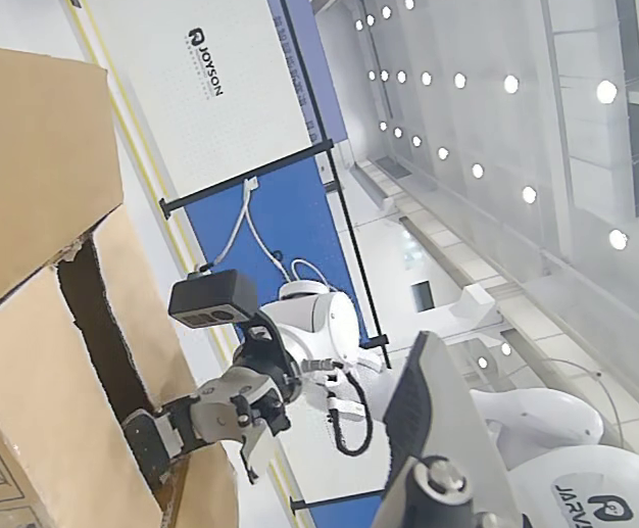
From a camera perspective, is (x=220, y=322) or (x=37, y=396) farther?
(x=220, y=322)

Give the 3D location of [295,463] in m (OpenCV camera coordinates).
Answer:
(-0.166, 1.637, 3.993)

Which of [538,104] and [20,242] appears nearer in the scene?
[20,242]

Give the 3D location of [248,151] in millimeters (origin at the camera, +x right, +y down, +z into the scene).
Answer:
(-439, -706, 3155)

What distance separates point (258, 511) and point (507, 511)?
3690mm

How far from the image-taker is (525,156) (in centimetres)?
671.5

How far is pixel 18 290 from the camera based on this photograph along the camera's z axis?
0.227 metres

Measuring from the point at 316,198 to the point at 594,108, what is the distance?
149.46 inches

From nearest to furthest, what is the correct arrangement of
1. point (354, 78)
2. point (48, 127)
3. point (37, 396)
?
point (37, 396) → point (48, 127) → point (354, 78)

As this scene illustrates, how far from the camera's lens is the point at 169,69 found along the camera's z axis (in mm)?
2929

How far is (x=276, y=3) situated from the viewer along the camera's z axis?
116.28 inches

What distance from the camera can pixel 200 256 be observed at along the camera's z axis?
3.412 metres

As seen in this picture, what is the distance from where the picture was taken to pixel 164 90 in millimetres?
2968

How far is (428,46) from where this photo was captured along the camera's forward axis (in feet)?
24.917

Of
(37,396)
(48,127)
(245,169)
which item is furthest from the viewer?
(245,169)

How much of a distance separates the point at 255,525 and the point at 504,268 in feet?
17.509

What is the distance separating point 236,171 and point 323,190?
56.5 cm

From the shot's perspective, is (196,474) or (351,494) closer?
(196,474)

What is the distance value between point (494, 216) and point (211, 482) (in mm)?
7517

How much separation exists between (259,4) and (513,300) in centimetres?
547.0

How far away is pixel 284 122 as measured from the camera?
10.199 ft

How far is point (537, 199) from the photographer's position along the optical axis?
6.750m

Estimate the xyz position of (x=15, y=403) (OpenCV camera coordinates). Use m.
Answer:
(-0.142, 0.066, 0.201)
